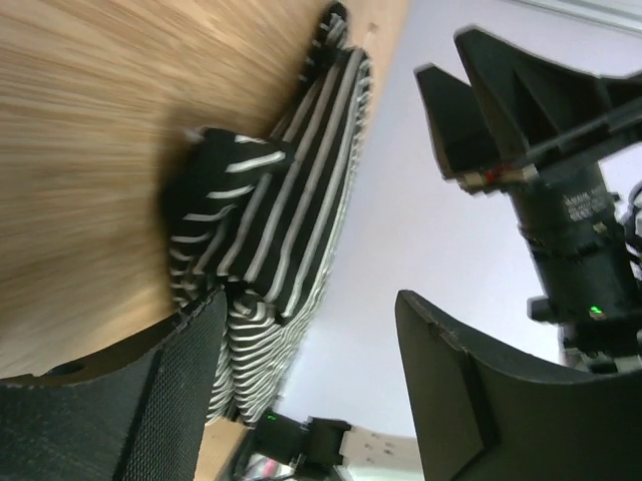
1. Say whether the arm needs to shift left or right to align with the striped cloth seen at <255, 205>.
That's left.
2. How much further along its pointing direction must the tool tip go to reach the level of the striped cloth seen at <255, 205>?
Looks like 0.028 meters.
